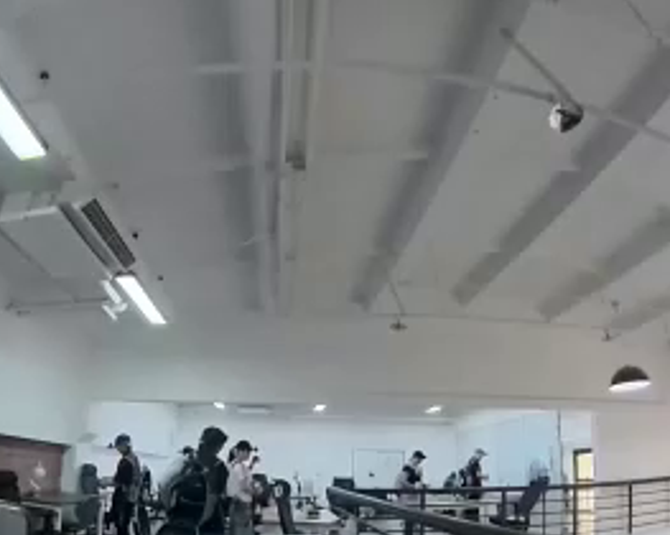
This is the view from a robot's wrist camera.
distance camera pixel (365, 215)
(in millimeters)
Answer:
Pixel (365, 215) sits about 4102 millimeters away.
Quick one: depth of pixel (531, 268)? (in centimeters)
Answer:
It's 512.3 centimeters away.
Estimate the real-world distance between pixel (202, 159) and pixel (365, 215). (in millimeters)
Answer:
I'd say 1746 millimeters.
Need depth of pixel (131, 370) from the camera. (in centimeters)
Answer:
Close to 467.7 centimeters.
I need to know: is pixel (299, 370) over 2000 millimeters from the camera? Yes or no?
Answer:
yes
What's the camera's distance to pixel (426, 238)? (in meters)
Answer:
Roughly 4.504 meters from the viewpoint.
